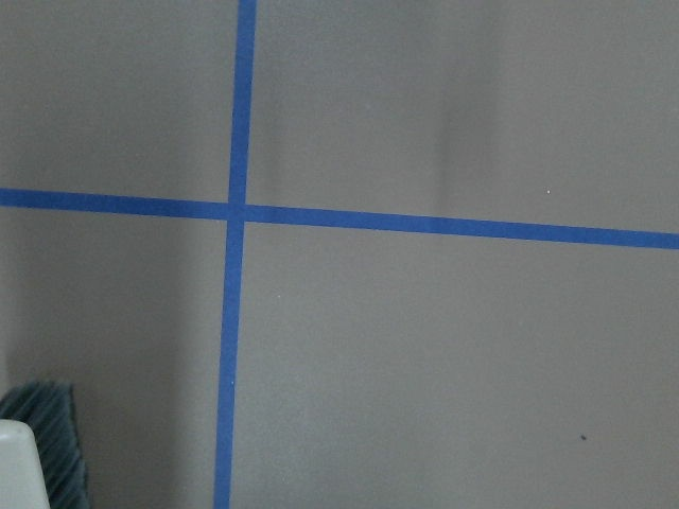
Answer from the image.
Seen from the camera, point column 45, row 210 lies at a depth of 0.278 m.
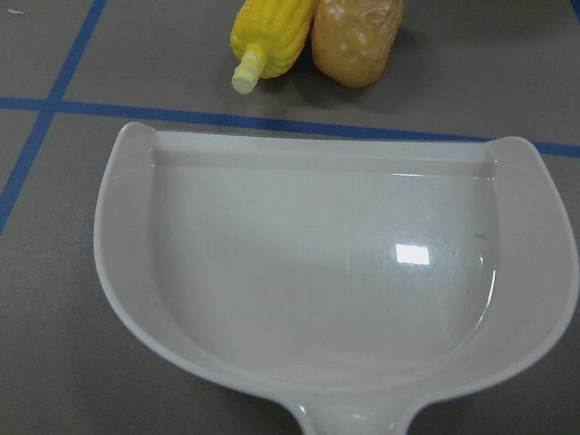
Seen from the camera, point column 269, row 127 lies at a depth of 0.282 m.
